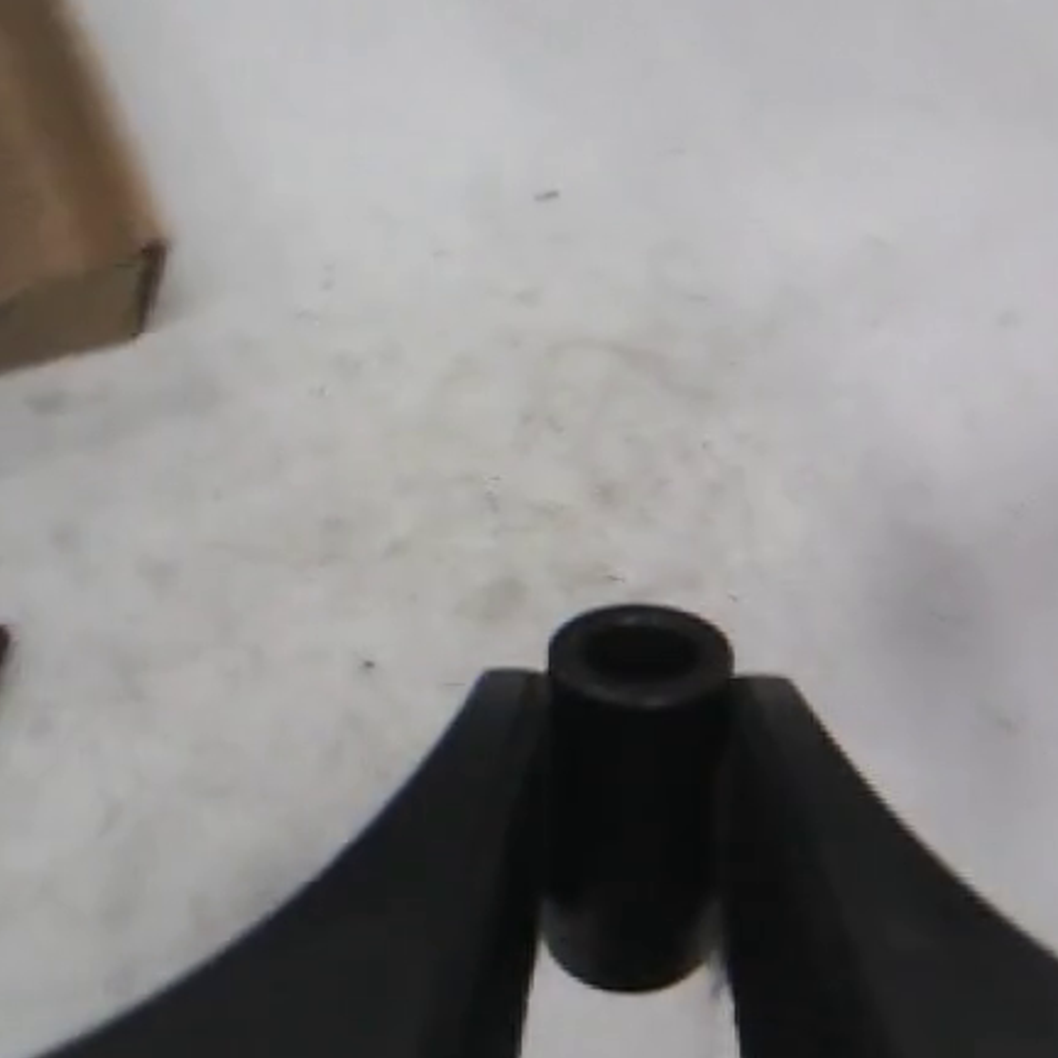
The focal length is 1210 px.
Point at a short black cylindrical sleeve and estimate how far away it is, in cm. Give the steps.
Pixel: (635, 794)
Edges: (629, 993), (643, 606)
Size in the image = sqrt((643 - 629)^2 + (993 - 606)^2) = 387 px
Physical size ≈ 3.6 cm
Depth = focal length * physical size / size in the image = 1210 * 3.6 / 387 = 11.3 cm
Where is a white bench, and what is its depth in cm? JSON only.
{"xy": [870, 319], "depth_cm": 48.5}
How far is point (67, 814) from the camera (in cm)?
28.7
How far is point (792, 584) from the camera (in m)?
0.399
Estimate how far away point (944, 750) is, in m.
0.384
